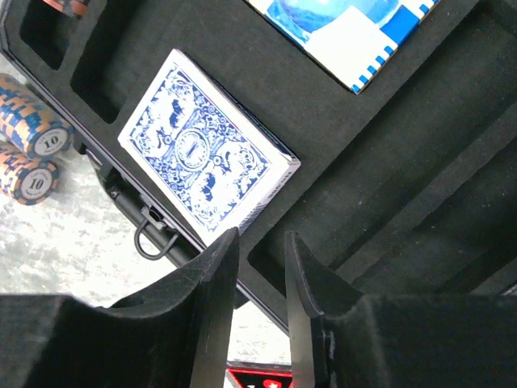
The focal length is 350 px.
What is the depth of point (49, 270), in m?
0.337
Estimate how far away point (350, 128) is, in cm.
17.0
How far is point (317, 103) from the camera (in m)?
0.173
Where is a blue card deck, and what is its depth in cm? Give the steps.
Location: (218, 163)
Endpoints: (142, 99), (262, 210)
Size in the image = sqrt((262 - 142)^2 + (210 - 99)^2) = 163 px
Physical size ≈ 9.2 cm
Distance from the camera = focal length * physical size / size in the image = 350 * 9.2 / 163 = 19.8 cm
